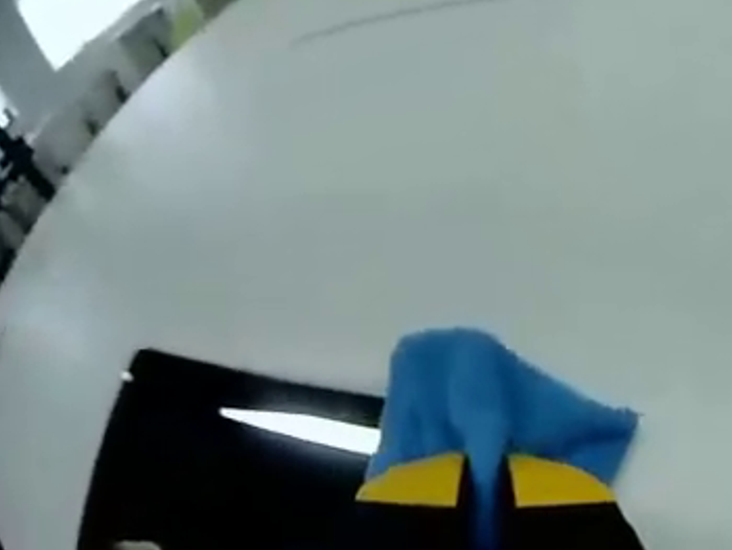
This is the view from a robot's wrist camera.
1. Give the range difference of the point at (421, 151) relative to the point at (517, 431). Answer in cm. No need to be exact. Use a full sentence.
The range offset of the point at (421, 151) beyond the point at (517, 431) is 13 centimeters.
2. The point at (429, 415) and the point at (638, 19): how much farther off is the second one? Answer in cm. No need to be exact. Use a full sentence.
The difference in camera distance, the point at (638, 19) minus the point at (429, 415), is 12 centimeters.
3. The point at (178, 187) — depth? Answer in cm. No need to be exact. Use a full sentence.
The scene depth at the point at (178, 187) is 35 centimeters.
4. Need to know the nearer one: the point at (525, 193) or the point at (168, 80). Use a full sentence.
Out of the point at (525, 193) and the point at (168, 80), closest to the camera is the point at (525, 193).
